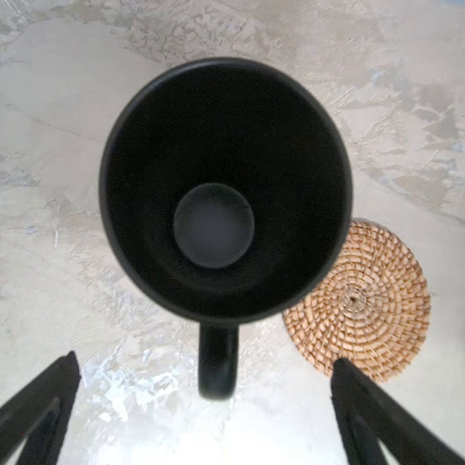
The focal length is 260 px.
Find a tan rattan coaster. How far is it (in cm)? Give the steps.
Pixel: (361, 317)
Edge pixels: (321, 371), (410, 251)
Apparent size = √((410 - 321)² + (371 - 251)²) = 149 px
True size ≈ 10.6 cm
Depth = focal length × true size / apparent size = 260 × 10.6 / 149 = 18.5 cm
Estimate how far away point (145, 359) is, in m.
0.185
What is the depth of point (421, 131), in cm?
21.1
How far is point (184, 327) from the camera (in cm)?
18.8
